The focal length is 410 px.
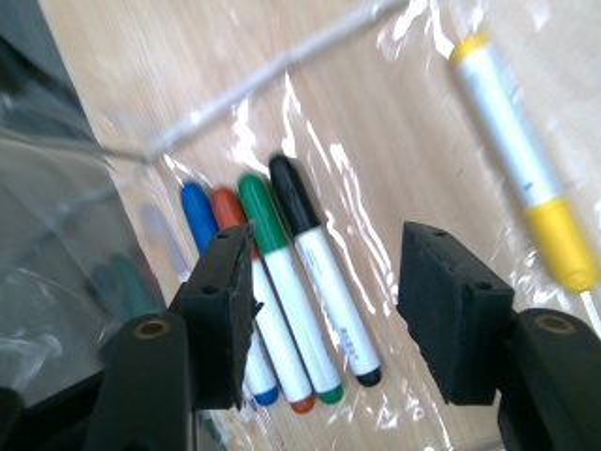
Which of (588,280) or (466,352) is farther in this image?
(588,280)

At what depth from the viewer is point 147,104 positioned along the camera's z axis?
0.811 ft

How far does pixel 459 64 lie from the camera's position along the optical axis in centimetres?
20.7

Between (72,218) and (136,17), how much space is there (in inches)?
5.50

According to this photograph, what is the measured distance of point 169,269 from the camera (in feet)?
0.813

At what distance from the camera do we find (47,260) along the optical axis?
264 mm

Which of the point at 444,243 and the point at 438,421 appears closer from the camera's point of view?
the point at 444,243

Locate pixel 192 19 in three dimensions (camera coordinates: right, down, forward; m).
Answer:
(-0.064, -0.122, 0.240)

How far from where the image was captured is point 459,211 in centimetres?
21.6

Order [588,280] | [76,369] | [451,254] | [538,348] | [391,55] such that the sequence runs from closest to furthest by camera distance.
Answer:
[538,348], [451,254], [588,280], [391,55], [76,369]

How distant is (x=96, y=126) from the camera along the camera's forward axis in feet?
0.833

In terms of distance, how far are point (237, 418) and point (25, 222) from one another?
0.195 metres

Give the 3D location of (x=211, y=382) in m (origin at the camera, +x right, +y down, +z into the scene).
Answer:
(-0.017, 0.029, 0.076)

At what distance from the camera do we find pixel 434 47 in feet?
0.707

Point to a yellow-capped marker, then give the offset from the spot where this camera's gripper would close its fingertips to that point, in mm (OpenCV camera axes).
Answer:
(521,158), offset (99, -40, 84)

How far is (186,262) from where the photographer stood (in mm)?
246

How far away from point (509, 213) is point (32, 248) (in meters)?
0.291

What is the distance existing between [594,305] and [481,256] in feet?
0.191
